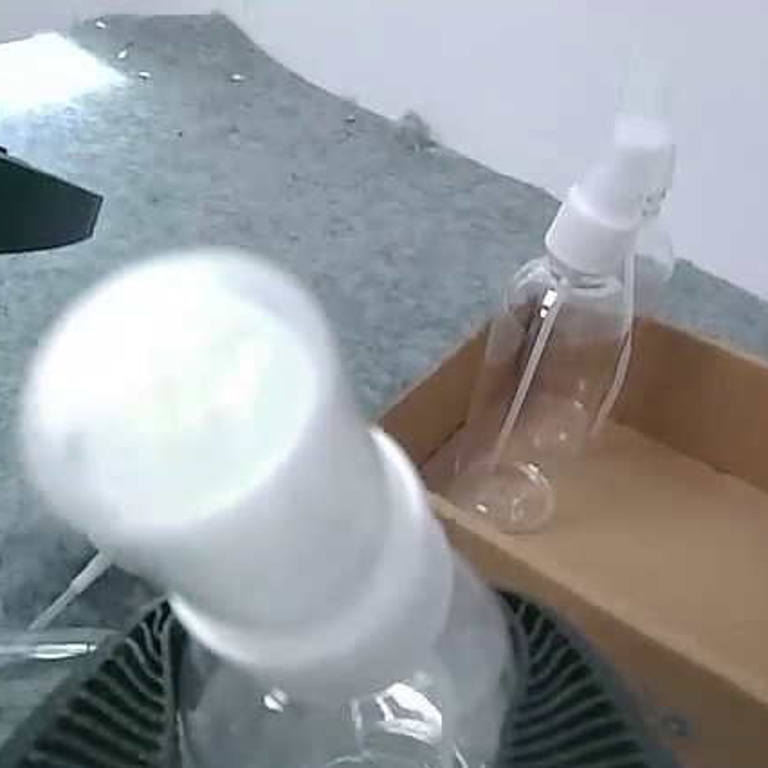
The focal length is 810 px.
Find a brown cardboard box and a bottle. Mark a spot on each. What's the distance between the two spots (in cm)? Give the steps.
Brown cardboard box: at (729, 545), depth ≈ 29.7 cm
Bottle: at (557, 350), depth ≈ 26.1 cm
Gap in the image plane ≈ 9.7 cm
Depth gap = 29.7 - 26.1 = 3.6 cm
Distance = √(gap in the image plane² + depth gap²) = √(9.7² + 3.6²) = 10.3 cm
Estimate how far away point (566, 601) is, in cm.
21.1
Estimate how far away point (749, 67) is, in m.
0.401
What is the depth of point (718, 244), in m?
0.448
